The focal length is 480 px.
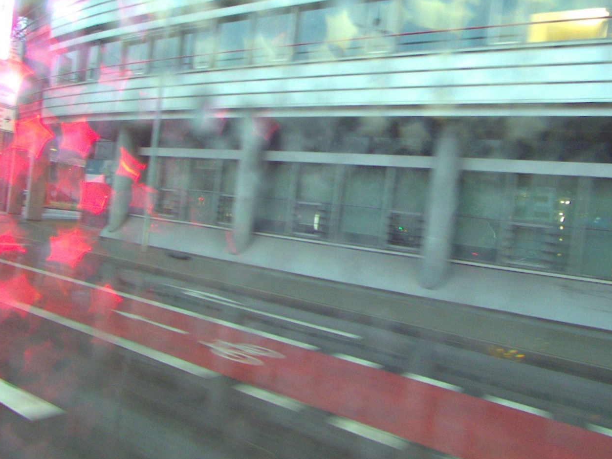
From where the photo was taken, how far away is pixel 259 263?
13996 millimetres

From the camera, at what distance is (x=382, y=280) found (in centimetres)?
1218

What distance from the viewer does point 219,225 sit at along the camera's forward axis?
52.8ft

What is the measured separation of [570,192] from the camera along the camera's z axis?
11215 millimetres

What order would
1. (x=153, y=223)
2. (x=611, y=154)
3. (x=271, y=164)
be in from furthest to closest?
(x=153, y=223) > (x=271, y=164) > (x=611, y=154)

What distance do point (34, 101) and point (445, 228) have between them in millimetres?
18595

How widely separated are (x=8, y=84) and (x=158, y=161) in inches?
336

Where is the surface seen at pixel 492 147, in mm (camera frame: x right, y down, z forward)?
(4577, -1941, 11913)

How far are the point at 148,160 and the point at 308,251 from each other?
8.40 metres

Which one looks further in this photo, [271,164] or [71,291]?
[271,164]

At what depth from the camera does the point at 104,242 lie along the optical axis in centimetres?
1756

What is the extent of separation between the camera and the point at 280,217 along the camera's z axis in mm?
15017

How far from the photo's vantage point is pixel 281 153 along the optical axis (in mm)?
14628

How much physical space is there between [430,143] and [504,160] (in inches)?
76.0

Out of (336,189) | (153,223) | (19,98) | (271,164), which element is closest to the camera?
(336,189)

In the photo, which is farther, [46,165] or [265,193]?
[46,165]

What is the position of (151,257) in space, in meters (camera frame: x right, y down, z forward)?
(-4.66, 0.81, 14.52)

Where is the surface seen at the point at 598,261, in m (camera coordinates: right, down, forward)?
(6.48, 0.68, 10.77)

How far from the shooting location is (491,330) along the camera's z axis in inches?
368

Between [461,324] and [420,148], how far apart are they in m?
5.04

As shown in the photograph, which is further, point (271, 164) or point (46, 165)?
point (46, 165)

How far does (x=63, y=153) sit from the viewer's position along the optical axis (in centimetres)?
2177

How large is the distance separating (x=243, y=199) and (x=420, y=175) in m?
5.24
